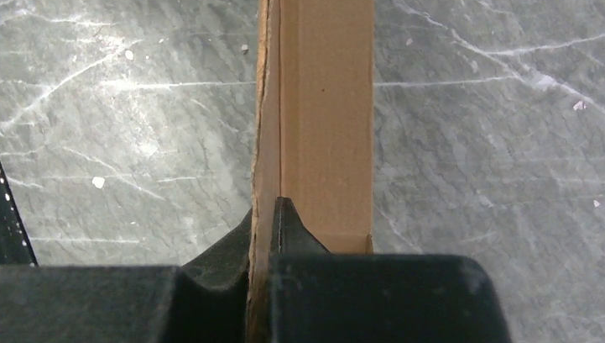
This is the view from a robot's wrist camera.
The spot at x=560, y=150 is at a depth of 28.8 cm.
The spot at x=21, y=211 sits 29.1 cm from the camera.
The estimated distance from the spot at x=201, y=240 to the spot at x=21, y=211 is 15.3 cm.
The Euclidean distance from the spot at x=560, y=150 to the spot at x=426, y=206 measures 11.3 cm.
